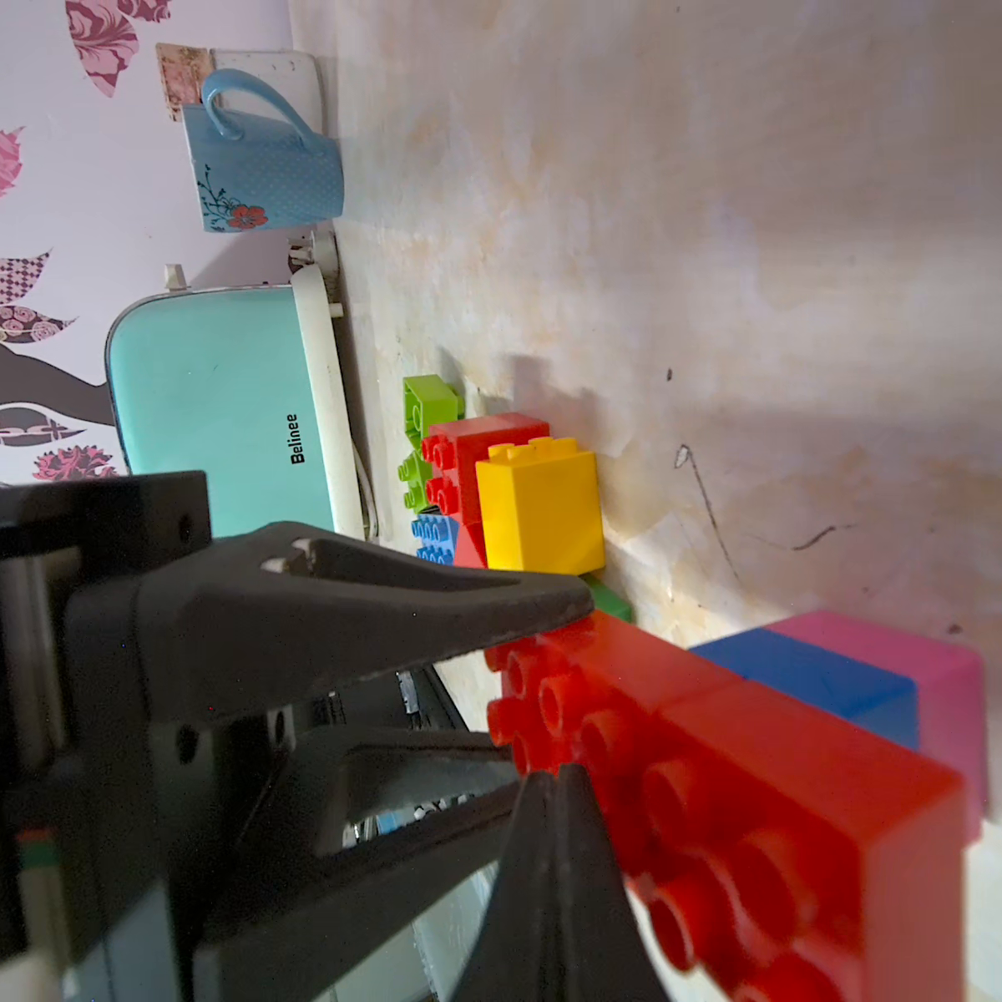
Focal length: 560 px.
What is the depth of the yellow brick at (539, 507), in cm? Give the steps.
True size ≈ 4.1 cm
Opposite edges: (481, 513), (599, 502)
Apparent size = √((599 − 481)² + (513 − 502)²) = 119 px
Depth = focal length × true size ÷ apparent size = 560 × 4.1 ÷ 119 = 19.3 cm
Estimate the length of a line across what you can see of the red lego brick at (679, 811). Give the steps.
True size ≈ 8.6 cm
Opposite edges: (489, 726), (961, 937)
Apparent size = √((961 − 489)² + (937 − 726)²) = 517 px
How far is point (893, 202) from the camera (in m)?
0.10
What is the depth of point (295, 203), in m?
0.44
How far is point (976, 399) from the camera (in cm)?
9.0
